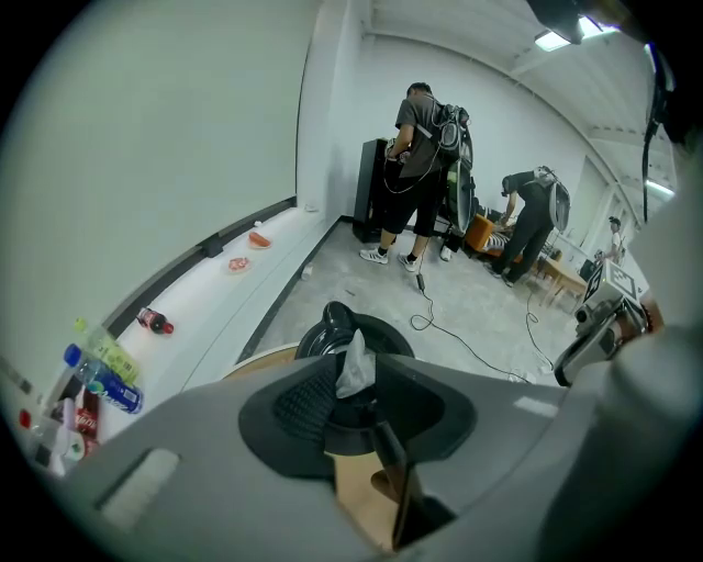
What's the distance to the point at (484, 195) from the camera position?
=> It's about 2008 millimetres away.
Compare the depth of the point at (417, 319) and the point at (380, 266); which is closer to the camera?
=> The point at (417, 319) sits closer.
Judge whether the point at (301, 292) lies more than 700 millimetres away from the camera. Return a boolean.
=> True
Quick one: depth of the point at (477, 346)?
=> Close to 899 millimetres.
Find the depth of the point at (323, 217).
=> I'd say 1480 millimetres.
